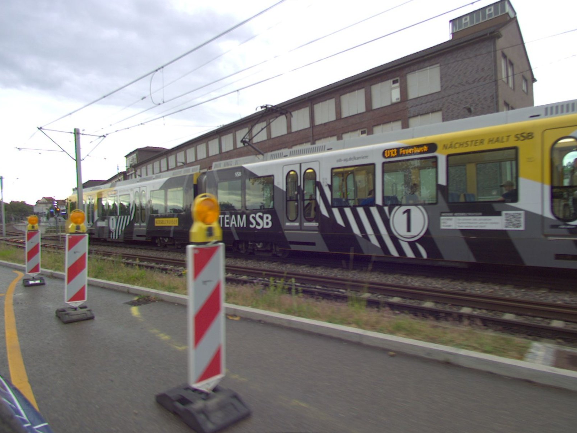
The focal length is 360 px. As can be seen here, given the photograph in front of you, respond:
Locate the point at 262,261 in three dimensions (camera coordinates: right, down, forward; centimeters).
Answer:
(-85, 144, 1184)

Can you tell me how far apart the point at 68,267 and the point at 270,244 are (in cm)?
616

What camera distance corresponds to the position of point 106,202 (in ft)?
72.8

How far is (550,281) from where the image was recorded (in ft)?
24.7

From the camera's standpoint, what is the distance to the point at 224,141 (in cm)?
5824

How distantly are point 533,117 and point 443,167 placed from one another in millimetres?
2002

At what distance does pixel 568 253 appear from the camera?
7.02 meters

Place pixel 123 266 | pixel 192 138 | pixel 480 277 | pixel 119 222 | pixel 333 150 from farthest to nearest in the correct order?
pixel 192 138
pixel 119 222
pixel 333 150
pixel 123 266
pixel 480 277

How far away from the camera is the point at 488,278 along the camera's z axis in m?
8.19

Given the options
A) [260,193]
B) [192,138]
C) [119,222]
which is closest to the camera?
[260,193]

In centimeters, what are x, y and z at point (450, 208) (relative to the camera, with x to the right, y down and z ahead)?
(382, -19, 837)

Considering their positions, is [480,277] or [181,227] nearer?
[480,277]

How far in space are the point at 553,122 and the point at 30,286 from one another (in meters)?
11.8

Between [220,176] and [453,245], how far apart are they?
9025mm

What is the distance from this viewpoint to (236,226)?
44.6ft

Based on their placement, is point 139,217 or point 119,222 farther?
point 119,222

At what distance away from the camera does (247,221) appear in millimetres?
13194

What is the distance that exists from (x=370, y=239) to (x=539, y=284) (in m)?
3.84

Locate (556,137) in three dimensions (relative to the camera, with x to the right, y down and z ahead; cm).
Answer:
(536, -153, 705)

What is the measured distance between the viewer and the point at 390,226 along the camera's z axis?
9.42 m

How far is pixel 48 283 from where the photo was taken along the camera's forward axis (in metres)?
8.68

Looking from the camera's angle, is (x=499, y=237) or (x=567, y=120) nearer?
(x=567, y=120)

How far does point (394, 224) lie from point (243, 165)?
6.23m
